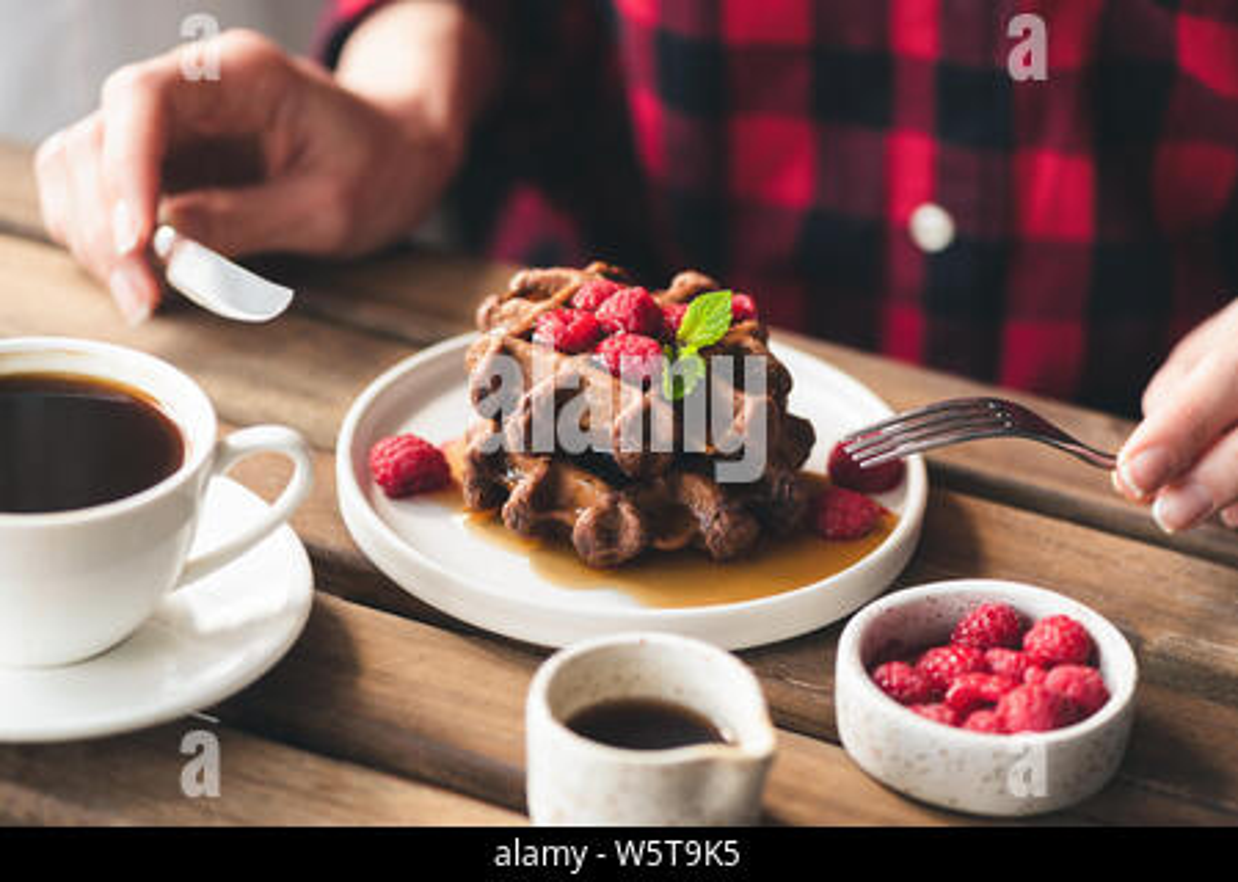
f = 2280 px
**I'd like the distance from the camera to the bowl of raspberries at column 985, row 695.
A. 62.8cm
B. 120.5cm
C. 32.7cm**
A

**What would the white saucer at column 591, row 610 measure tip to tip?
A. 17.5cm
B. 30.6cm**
A

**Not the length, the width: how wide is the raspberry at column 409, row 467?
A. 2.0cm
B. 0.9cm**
A

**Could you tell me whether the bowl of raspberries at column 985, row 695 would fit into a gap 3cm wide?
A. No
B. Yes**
A

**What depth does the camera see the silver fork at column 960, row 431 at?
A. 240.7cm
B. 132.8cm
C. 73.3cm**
C

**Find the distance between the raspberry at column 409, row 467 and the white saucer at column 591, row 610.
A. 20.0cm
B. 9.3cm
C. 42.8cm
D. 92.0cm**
B

